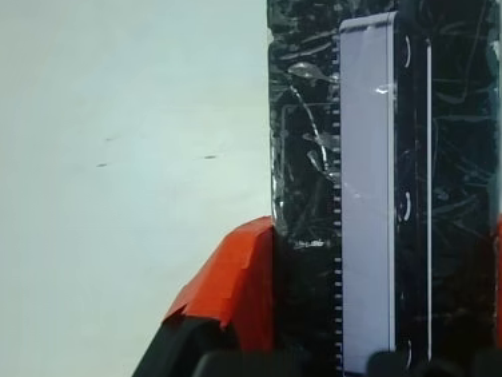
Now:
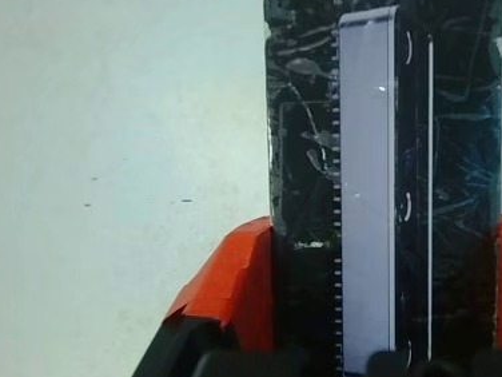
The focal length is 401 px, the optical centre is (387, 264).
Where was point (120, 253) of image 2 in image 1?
[156, 231]
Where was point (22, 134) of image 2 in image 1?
[46, 127]
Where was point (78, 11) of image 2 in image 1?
[94, 16]
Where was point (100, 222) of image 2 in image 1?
[133, 204]
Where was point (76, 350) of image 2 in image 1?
[118, 321]
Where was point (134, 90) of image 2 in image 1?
[156, 86]
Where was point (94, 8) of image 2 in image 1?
[110, 14]
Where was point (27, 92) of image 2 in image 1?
[49, 90]
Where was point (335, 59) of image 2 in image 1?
moved
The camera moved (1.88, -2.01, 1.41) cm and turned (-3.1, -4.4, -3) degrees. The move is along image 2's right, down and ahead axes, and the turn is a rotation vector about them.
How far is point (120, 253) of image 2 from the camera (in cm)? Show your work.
In image 1: (156, 231)
Lens distortion: small
With the camera's turn undone = (156, 231) rotated by (3.1, 4.4, 3) degrees = (196, 200)
Parallax in x = 196 − 120 = 76 px
Pixels from centre = 196 − 387 = -191 px
Depth = (focal length × move right − pixels from centre × move ahead) / parallax = (401 × 1.88 − (-191) × 1.41) / 76 = (753.88 − (-269.31)) / 76 = 1023.19 / 76 = 13.5 cm
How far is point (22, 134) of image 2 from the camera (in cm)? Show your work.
In image 1: (46, 127)
Lens distortion: too large to triangulate
Estimated depth ≈ 14.8 cm
